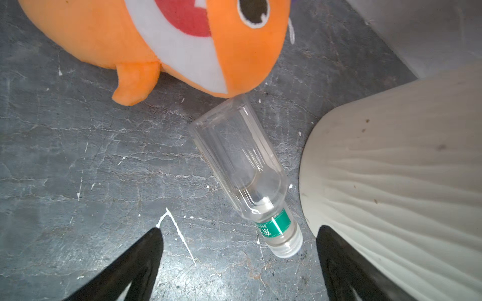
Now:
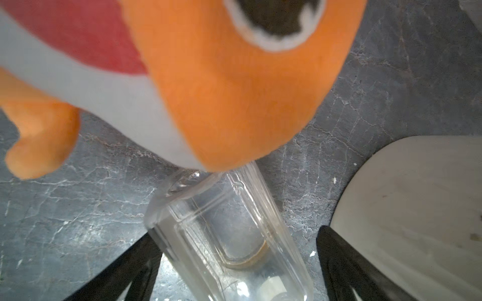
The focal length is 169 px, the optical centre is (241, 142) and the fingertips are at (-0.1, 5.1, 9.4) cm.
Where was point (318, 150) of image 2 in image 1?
[287, 113]
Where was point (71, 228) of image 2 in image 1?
[127, 162]
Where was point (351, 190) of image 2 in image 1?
[311, 140]
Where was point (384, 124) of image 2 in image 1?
[328, 96]
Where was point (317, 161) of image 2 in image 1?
[287, 120]
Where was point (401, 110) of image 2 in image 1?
[338, 87]
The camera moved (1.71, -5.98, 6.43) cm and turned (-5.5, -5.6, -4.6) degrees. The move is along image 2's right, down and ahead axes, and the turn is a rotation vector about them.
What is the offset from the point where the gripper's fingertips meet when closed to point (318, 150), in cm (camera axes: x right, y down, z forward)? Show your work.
Same point in image 1: (287, 113)
Lens distortion: small
With the camera's turn undone = (287, 113) rotated by (5.5, 5.6, 4.6) degrees = (309, 99)
Parallax in y = 99 - 150 = -51 px
Pixels from centre = 99 - 142 = -43 px
Depth = (focal length * move down - pixels from centre * move ahead) / parallax = (169 * (-5.98) - (-43) * 6.43) / (-51) = (-1010.62 - (-276.49)) / (-51) = -734.13 / (-51) = 14.4 cm
Right of the camera = (x - centre x) * depth / focal length = (318 - 241) * 14.4 / 169 = 6.6 cm
Down from the camera = (y - centre y) * depth / focal length = (150 - 142) * 14.4 / 169 = 0.7 cm
From the fingertips = (right, down, depth) - fingertips = (6.6, 0.7, 14.4) - (-0.1, 5.1, 9.4) = (6.7, -4.4, 5.0) cm
Between the fingers? no
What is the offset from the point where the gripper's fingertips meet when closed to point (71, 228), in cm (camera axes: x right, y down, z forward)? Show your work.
Same point in image 1: (127, 162)
Lens distortion: small
With the camera's turn undone = (127, 162) rotated by (5.5, 5.6, 4.6) degrees = (149, 137)
Parallax in y = 137 - 228 = -91 px
Pixels from centre = 137 - 142 = -5 px
Depth = (focal length * move down - pixels from centre * move ahead) / parallax = (169 * (-5.98) - (-5) * 6.43) / (-91) = (-1010.62 - (-32.15)) / (-91) = -978.47 / (-91) = 10.8 cm
Right of the camera ~ -10.9 cm
Down from the camera ~ 5.1 cm
From the fingertips = (right, down, depth) - fingertips = (-10.9, 5.1, 10.8) - (-0.1, 5.1, 9.4) = (-10.8, 0.0, 1.4) cm
Between the fingers? no
